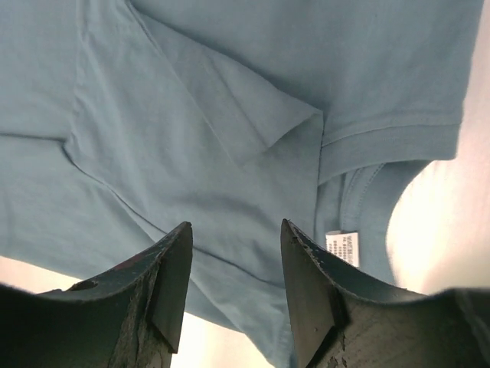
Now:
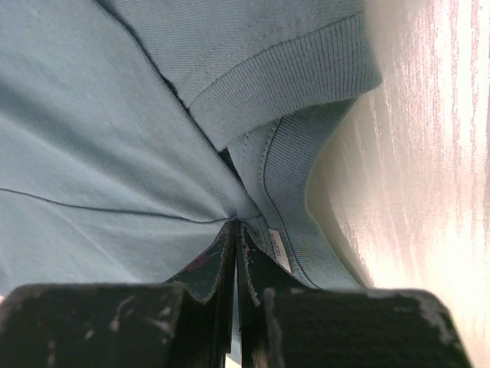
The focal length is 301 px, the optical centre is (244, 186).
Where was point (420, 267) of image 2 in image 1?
out of view
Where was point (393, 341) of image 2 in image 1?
on the gripper
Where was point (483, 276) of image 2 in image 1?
out of view
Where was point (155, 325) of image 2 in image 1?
on the gripper
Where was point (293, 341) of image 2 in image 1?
on the gripper
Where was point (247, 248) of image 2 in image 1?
on the gripper
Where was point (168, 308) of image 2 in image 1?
on the gripper
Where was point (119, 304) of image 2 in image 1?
on the gripper
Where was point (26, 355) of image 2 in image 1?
on the gripper
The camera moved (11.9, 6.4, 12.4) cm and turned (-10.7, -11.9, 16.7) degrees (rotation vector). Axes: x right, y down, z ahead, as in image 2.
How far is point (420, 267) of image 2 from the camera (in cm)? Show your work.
Same point in image 1: out of view, so can't triangulate
Depth ≈ 12.6 cm
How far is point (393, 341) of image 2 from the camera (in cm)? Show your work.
Same point in image 1: it moves with the camera, so can't triangulate
Depth ≈ 3.0 cm
